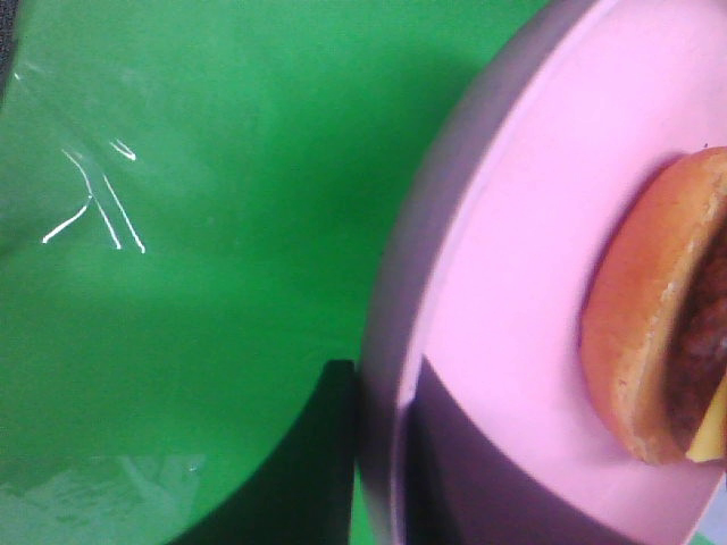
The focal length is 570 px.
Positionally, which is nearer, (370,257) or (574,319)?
(574,319)

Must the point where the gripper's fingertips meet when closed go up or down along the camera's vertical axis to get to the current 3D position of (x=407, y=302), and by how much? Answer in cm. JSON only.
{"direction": "up", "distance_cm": 2.3}

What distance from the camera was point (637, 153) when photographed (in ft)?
0.501

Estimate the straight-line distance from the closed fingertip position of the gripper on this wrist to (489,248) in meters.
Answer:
0.045

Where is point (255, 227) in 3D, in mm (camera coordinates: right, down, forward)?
(-40, -9, 210)

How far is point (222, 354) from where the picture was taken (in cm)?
21.9

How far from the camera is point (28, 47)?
0.153 meters

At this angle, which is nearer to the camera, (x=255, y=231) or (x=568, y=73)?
(x=568, y=73)

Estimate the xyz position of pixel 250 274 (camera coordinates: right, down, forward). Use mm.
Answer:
(-43, 8, 215)

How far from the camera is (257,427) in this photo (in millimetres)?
241

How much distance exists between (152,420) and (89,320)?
0.049 m

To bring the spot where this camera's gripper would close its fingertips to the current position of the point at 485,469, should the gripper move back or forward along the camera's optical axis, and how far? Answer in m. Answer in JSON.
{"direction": "back", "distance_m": 0.043}

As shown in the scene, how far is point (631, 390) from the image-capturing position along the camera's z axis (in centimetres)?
15.4

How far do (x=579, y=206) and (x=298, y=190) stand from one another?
10.5 cm

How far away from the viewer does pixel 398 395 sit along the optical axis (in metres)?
0.094

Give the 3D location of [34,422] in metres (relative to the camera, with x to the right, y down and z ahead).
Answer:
(-0.107, 0.056, 0.186)

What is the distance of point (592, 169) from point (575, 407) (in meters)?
0.070

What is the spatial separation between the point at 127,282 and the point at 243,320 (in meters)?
0.047

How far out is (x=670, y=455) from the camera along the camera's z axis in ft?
0.538

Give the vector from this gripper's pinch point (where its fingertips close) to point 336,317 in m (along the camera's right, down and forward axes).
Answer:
(-0.012, -0.003, 0.126)

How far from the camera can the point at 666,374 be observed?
15.8 centimetres

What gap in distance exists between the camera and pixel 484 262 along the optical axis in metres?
0.133

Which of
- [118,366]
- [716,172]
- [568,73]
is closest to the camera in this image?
[568,73]

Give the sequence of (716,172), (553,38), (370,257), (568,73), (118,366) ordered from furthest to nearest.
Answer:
(370,257) > (118,366) > (716,172) > (568,73) > (553,38)

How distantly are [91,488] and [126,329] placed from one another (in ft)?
0.205

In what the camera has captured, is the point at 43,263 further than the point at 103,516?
No

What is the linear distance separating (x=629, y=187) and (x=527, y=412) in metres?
0.068
